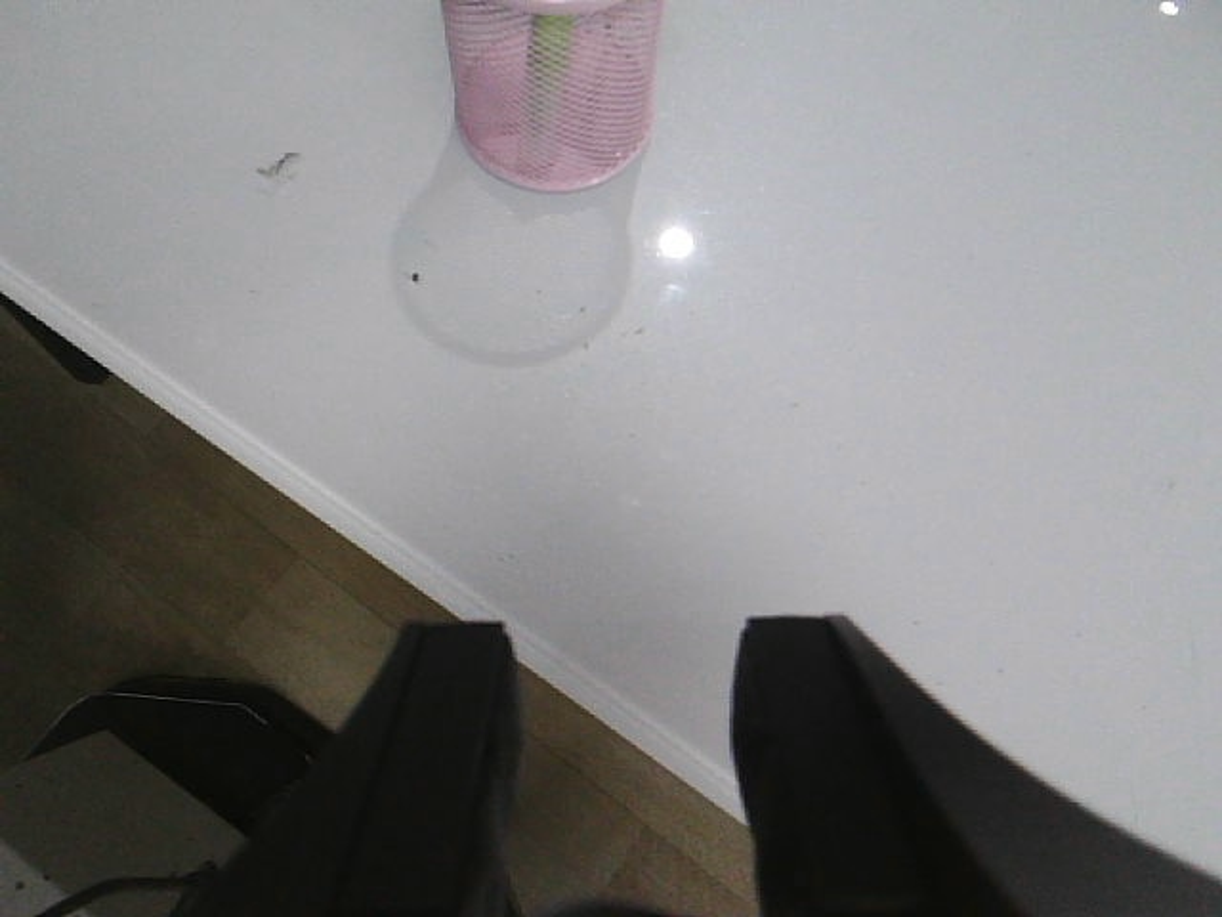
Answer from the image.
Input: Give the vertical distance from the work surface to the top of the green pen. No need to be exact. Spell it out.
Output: Nine centimetres.
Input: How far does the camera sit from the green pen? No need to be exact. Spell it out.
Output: Thirty centimetres.
